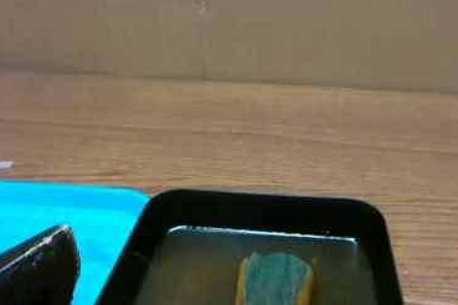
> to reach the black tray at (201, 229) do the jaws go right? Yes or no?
no
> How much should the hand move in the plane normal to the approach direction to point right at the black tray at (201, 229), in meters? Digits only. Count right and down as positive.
(-0.058, 0.172)
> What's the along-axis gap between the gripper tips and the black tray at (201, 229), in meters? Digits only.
0.194
